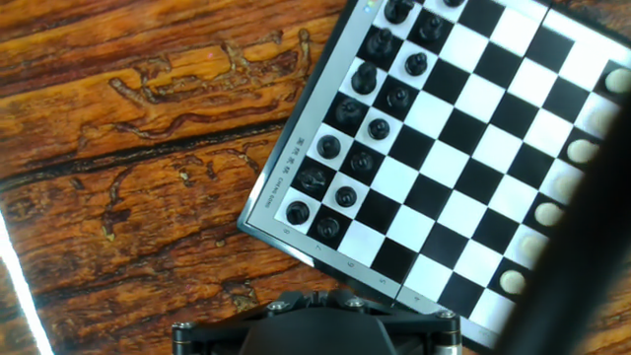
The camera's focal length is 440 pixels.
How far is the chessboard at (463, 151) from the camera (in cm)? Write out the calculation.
True size ≈ 17.4 cm
Edge pixels: (312, 75), (567, 203)
Apparent size = sqrt((567 - 312)^2 + (203 - 75)^2) = 285 px
Depth = focal length * true size / apparent size = 440 * 17.4 / 285 = 26.9 cm
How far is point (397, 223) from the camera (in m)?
0.277
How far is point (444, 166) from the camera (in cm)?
27.5
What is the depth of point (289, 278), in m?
0.297
